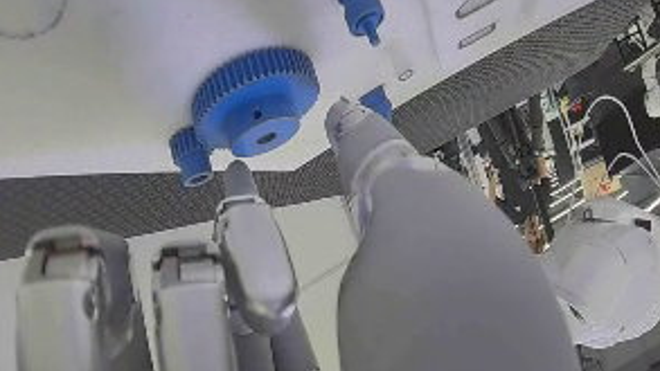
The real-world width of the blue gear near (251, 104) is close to 6 cm.
